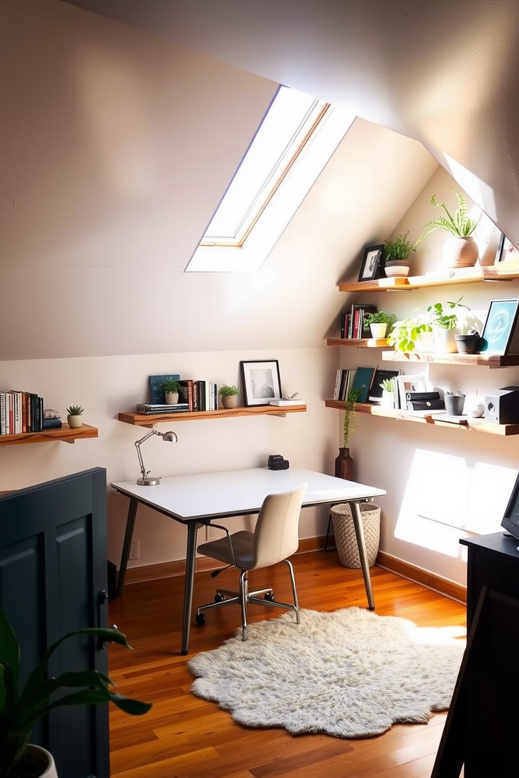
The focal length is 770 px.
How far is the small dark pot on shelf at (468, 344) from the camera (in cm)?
416.4
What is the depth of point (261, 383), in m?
5.29
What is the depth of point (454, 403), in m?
4.34
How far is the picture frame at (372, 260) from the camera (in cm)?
491.0
